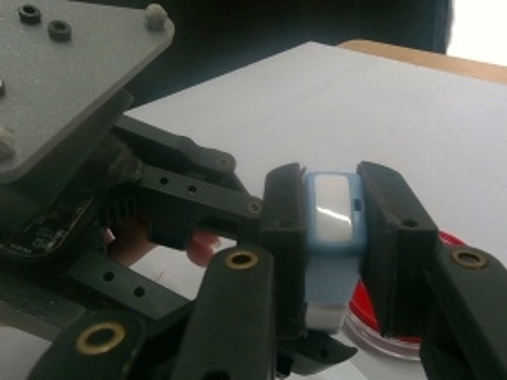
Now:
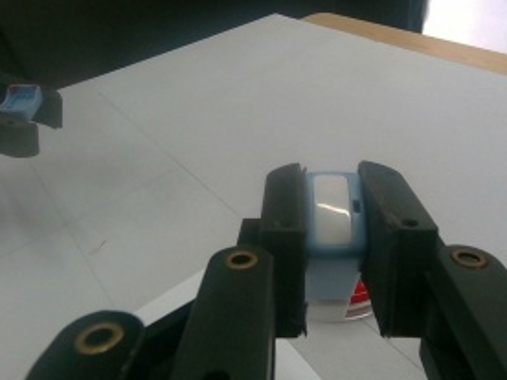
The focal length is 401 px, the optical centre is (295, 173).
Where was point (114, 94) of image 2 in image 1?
[159, 122]
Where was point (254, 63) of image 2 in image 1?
[295, 89]
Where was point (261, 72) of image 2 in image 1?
[303, 98]
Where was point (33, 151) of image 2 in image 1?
moved
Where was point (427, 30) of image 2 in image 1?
[451, 54]
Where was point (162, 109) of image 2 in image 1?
[207, 136]
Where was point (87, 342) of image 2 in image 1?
on the gripper
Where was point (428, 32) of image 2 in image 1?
[453, 56]
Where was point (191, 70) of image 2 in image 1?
[233, 98]
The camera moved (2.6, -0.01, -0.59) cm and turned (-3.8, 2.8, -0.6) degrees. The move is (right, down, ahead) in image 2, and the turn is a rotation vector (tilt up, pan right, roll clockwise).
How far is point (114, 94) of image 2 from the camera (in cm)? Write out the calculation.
Match in image 1: (159, 122)
Lens distortion: small
Corrected for the turn = (159, 122) rotated by (3.8, -2.8, 0.6) degrees = (136, 92)
Disparity in x = 136 - 114 = 22 px
Pixels from centre = 136 - 295 = -159 px
Depth = (focal length · move right - pixels from centre · move ahead) / disparity = (401 · 2.6 - (-159) · (-0.59)) / 22 = (1042.6 - 93.81) / 22 = 948.79 / 22 = 43.1 cm
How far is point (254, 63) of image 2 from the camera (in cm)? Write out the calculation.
Match in image 1: (295, 89)
Lens distortion: small
Corrected for the turn = (295, 89) rotated by (3.8, -2.8, 0.6) degrees = (276, 61)
Disparity in x = 276 - 254 = 22 px
Pixels from centre = 276 - 295 = -19 px
Depth = (focal length · move right - pixels from centre · move ahead) / disparity = (401 · 2.6 - (-19) · (-0.59)) / 22 = (1042.6 - 11.21) / 22 = 1031.39 / 22 = 46.9 cm
